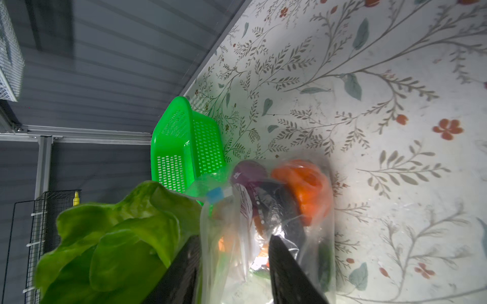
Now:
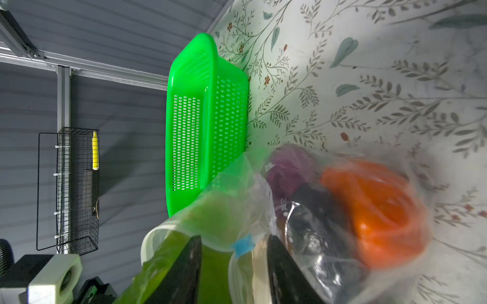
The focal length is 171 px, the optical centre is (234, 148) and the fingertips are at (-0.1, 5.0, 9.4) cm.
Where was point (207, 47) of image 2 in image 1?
[183, 106]
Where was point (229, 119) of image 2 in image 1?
[209, 156]
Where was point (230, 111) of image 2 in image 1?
[208, 150]
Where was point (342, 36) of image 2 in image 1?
[264, 97]
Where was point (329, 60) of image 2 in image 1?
[260, 111]
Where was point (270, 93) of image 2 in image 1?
[230, 135]
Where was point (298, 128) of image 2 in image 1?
[252, 157]
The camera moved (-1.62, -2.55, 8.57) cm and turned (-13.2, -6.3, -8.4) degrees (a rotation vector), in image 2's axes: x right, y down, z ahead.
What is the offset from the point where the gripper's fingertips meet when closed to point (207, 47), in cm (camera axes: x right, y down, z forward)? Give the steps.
Same point in image 1: (183, 106)
Lens distortion: small, but non-square pixels can throw off triangulation
Depth ≈ 25.3 cm
Right of the camera ≈ -4.0 cm
Down from the camera ≈ -13.9 cm
From the fingertips = (right, down, depth) - fingertips = (-4.0, -13.9, 25.3) - (-0.1, 5.0, 9.4) = (-3.9, -18.9, 15.9) cm
If I closed now, would that point be between the fingertips? no
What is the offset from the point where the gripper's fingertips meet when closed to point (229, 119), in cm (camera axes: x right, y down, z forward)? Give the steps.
Same point in image 1: (209, 156)
Lens distortion: small
Corrected for the turn = (209, 156) rotated by (13.2, 6.3, 8.4) degrees = (230, 114)
Parallax in y = 114 - 119 = -5 px, too small to triangulate
Depth ≈ 28.5 cm
Right of the camera ≈ -0.9 cm
Down from the camera ≈ -4.4 cm
From the fingertips = (right, down, depth) - fingertips = (-0.9, -4.4, 28.5) - (-0.1, 5.0, 9.4) = (-0.8, -9.4, 19.1) cm
If I closed now, would that point be between the fingertips? no
